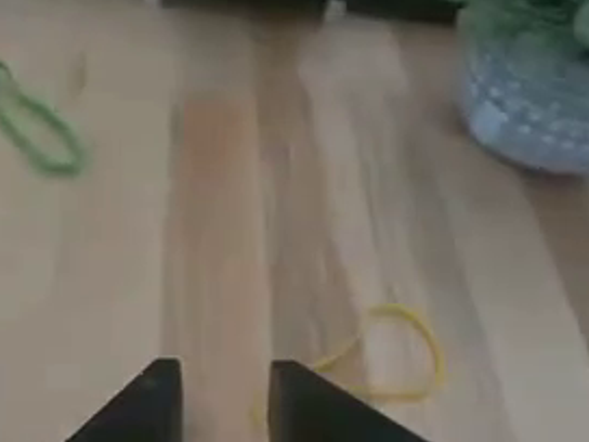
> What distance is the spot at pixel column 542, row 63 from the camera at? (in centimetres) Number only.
32.7
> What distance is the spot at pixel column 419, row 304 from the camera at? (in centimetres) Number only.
30.3
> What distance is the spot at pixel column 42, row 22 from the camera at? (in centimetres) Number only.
36.9
